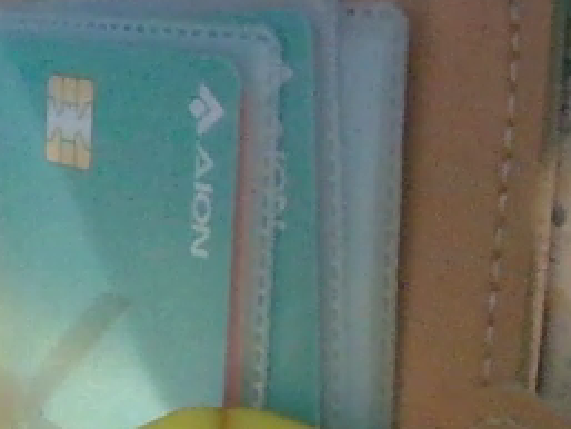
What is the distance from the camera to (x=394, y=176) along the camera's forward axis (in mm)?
84

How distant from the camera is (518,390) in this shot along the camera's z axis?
81mm

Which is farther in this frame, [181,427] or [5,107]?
[5,107]

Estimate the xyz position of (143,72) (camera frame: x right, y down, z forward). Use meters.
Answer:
(-0.016, -0.016, 0.097)

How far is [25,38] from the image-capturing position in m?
0.109

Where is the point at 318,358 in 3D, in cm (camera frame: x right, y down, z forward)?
(0.3, 1.4, 9.0)

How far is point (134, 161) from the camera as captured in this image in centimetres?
9.9

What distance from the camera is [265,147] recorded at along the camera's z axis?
0.089 meters

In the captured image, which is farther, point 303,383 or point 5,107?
point 5,107

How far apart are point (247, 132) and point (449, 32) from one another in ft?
0.074

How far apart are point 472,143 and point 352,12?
1.7cm

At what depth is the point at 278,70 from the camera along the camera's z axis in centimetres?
8.7

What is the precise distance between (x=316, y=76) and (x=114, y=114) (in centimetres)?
2.7

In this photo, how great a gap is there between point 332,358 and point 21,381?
51 mm

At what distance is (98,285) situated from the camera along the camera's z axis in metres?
0.106

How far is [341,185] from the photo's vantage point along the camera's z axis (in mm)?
86

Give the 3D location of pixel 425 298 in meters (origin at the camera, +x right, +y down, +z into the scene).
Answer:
(0.013, 0.008, 0.085)

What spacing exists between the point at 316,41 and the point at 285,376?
3.4 centimetres

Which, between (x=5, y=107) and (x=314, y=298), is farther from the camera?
(x=5, y=107)

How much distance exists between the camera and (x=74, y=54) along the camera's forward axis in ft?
0.339

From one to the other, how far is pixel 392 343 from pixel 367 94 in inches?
0.95
